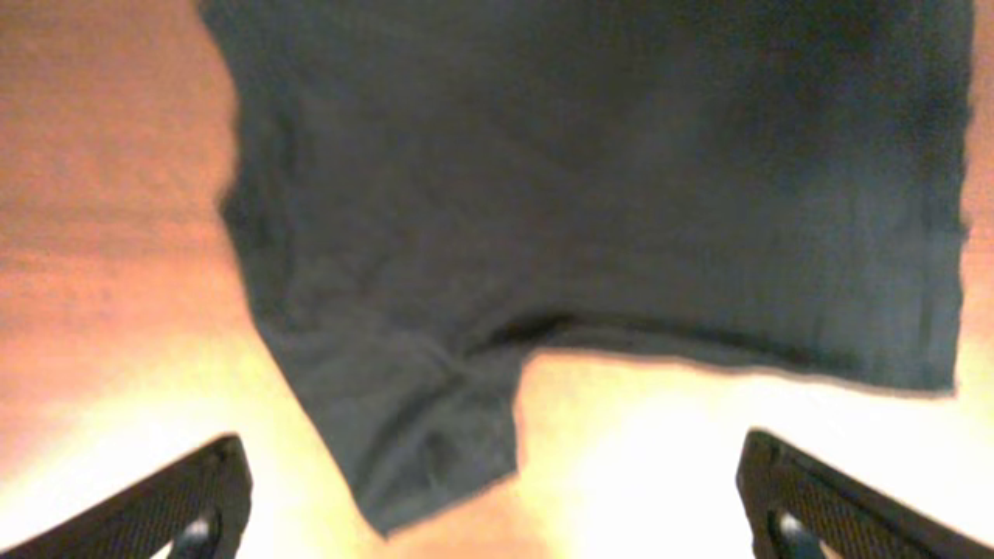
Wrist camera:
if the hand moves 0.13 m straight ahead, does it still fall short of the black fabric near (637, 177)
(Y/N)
Y

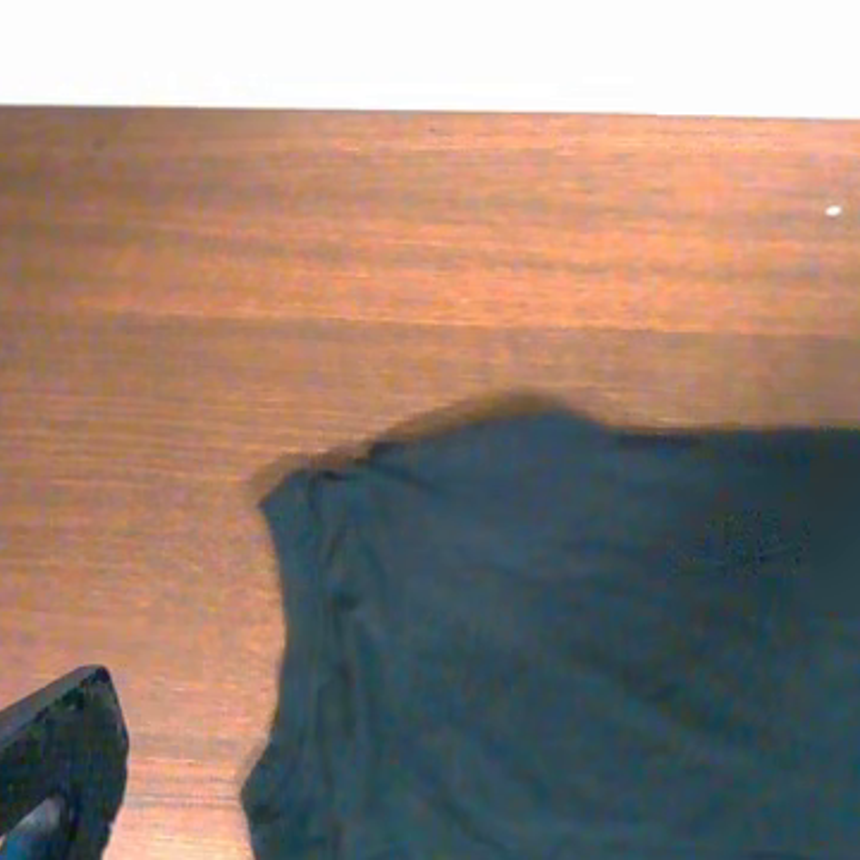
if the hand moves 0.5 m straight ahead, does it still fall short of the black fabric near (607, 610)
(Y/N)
N

